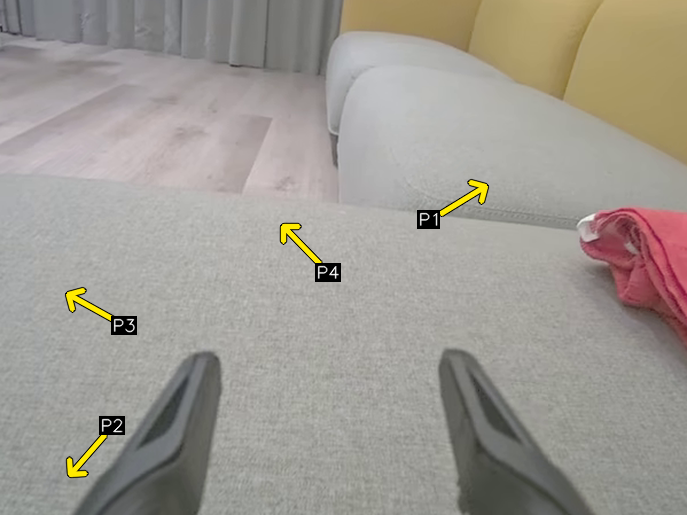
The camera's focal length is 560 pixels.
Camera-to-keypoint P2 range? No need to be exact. About 180 millimeters
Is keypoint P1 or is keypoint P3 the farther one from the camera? Keypoint P1
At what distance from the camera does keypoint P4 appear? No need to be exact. About 398 millimeters
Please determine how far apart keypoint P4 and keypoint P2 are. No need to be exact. About 243 millimeters
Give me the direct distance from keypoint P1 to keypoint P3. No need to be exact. About 532 millimeters
